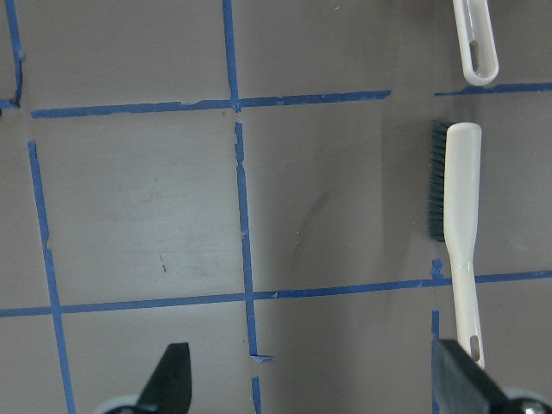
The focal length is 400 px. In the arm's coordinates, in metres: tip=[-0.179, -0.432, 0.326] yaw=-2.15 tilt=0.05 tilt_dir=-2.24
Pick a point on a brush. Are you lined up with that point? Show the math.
Brush: pixel (454, 141)
Going straight down, the gripper lands at: (276, 223)
Gap right in the picture ≈ 0.195 m
Gap up in the picture ≈ 0.093 m
Picture right, in the arm's axes = (cos(yaw), sin(yaw)) = (cos(-2.15), sin(-2.15)) = (-0.547, -0.837)
Picture up, in the arm's axes = (-sin(yaw), cos(yaw)) = (0.837, -0.547)
Move = gap right × picture right + gap up × picture up = 0.195 × (-0.547, -0.837) + 0.093 × (0.837, -0.547) = (-0.029, -0.214) m
Goal = tip + move = (-0.179, -0.432) + (-0.029, -0.214) = (-0.208, -0.646) m
Distance to move = √((-0.029)² + (-0.214)²) = 0.216 m
Lined up (within 0.02 m)? 0.216 ≥ 0.02, so no
